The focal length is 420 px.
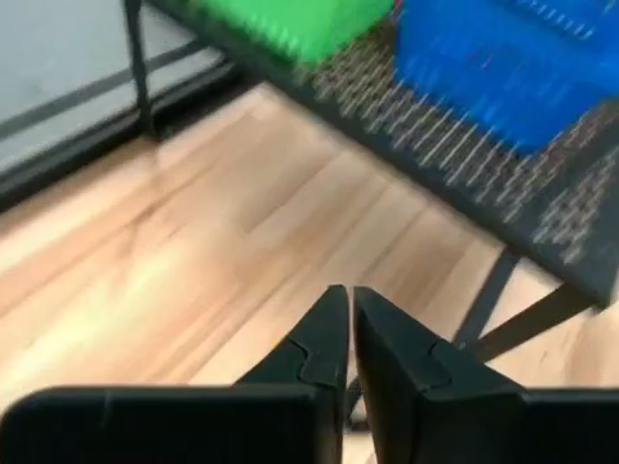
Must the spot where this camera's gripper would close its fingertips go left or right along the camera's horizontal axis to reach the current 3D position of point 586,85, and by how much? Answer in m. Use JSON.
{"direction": "right", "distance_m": 0.106}

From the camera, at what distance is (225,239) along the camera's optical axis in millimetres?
317

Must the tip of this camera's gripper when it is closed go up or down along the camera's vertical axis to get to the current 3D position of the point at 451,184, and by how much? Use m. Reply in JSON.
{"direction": "up", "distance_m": 0.043}

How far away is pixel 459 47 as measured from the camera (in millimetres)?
196

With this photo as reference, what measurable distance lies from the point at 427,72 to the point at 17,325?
281mm

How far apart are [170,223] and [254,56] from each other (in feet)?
0.484

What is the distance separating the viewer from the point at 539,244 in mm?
188

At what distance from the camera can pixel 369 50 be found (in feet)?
0.828

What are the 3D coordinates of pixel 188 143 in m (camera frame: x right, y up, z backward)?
(-0.105, 0.077, -0.366)

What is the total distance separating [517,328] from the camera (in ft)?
0.733

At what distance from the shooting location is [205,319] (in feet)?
0.917

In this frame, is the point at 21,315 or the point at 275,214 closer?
the point at 21,315

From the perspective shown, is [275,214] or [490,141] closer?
[490,141]

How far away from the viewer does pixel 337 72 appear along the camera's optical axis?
0.763 ft

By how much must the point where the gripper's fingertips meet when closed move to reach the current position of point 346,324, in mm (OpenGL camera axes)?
(-4, 2, 27)

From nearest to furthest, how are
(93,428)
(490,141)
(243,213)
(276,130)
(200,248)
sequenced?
(93,428)
(490,141)
(200,248)
(243,213)
(276,130)

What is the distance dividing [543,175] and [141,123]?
29.8 centimetres

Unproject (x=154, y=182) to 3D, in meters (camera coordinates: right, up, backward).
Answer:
(-0.124, 0.040, -0.335)

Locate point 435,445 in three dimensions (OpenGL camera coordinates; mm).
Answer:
(16, -28, -54)

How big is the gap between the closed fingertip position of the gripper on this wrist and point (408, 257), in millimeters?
241

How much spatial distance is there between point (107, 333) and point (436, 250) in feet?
0.836

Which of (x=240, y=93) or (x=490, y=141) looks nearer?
(x=490, y=141)

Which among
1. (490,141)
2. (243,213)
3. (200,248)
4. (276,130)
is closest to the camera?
(490,141)

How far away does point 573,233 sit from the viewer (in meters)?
0.196

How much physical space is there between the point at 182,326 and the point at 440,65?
21.9cm

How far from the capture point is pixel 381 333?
0.077 metres

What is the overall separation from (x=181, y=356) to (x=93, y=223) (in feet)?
0.398
